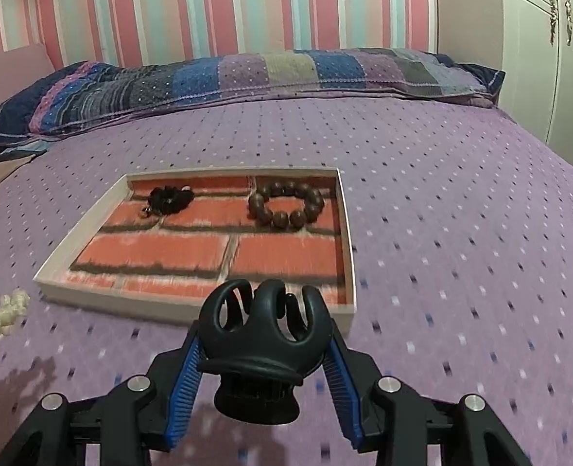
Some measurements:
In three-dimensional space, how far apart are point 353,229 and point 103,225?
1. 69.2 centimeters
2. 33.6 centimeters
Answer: 2
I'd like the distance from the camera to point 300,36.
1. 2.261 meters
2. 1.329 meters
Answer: 2
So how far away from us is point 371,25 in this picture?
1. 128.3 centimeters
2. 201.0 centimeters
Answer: 1
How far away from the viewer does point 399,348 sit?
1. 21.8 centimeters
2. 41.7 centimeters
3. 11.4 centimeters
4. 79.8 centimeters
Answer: 1
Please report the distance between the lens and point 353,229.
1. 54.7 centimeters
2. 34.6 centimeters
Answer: 2
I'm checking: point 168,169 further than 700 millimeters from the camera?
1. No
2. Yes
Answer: 1
